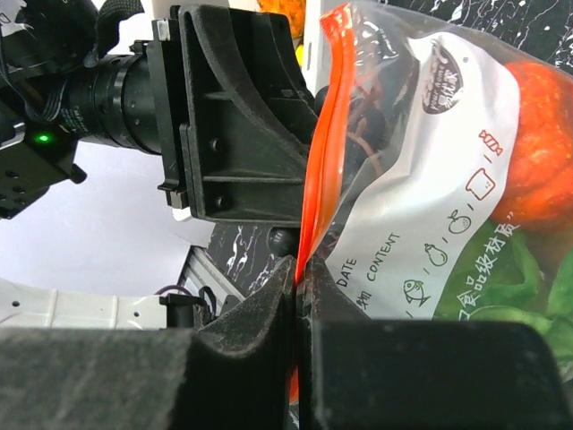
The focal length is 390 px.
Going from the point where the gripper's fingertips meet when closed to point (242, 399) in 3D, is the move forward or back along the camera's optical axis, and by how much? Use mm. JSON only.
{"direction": "back", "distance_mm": 95}

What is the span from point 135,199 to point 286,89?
2.075 ft

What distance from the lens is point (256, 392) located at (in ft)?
0.204

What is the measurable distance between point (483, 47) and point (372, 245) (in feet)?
0.301

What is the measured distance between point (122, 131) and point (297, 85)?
0.337 feet

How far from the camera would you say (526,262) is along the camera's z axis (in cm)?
15.6

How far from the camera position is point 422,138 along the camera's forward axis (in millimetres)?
137

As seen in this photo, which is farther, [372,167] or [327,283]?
[372,167]

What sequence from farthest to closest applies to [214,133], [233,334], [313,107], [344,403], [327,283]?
[313,107] > [214,133] > [327,283] > [233,334] > [344,403]

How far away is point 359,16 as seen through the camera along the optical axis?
146 mm

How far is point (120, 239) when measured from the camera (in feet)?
2.566

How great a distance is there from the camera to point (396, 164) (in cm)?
13.5

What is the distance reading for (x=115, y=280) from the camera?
803 millimetres

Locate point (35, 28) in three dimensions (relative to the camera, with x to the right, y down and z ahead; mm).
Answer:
(-121, -90, 198)

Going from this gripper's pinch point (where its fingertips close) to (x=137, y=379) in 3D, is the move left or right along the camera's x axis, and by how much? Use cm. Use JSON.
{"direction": "left", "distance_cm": 1.7}

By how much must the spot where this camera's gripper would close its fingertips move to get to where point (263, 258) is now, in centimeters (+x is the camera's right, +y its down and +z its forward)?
(-4.0, 5.1, 48.2)

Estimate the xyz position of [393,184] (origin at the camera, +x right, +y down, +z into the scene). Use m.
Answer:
(0.038, -0.011, 0.135)

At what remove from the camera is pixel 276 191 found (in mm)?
194

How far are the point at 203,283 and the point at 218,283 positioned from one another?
6.0 cm

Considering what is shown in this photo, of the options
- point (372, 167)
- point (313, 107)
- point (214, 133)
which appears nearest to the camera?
point (372, 167)

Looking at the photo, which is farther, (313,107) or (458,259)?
(313,107)

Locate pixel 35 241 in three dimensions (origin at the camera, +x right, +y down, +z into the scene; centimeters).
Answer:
(-43.3, 4.6, 70.8)

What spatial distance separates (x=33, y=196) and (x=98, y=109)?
0.083 metres

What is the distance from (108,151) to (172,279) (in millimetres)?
299

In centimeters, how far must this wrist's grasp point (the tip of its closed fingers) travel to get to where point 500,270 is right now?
8.4

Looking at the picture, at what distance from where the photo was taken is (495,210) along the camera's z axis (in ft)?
0.464

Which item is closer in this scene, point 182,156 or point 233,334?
point 233,334
